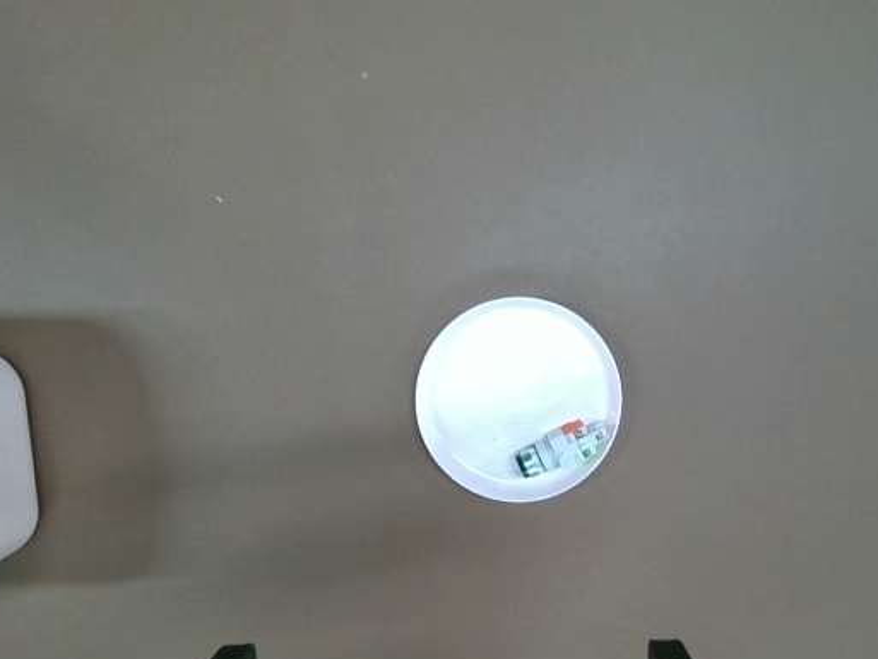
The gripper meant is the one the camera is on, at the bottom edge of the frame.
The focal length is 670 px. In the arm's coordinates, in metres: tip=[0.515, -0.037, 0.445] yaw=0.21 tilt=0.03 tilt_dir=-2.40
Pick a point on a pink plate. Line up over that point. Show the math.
Pink plate: pixel (493, 385)
Spot straight below the gripper: (494, 414)
Offset right in the picture ≈ -0.001 m
Offset up in the picture ≈ 0.026 m
Picture right, in the arm's axes = (cos(yaw), sin(yaw)) = (cos(0.21), sin(0.21)) = (0.978, 0.208)
Picture up, in the arm's axes = (-sin(yaw), cos(yaw)) = (-0.208, 0.978)
Move = offset right · picture right + offset up · picture up = -0.001 · (0.978, 0.208) + 0.026 · (-0.208, 0.978) = (-0.006, 0.025) m
Target = tip + move = (0.515, -0.037) + (-0.006, 0.025) = (0.509, -0.012) m
Distance to move = √((-0.006)² + 0.025²) = 0.026 m
Lined up to begin with (within 0.02 m)? 0.026 ≥ 0.02, so no
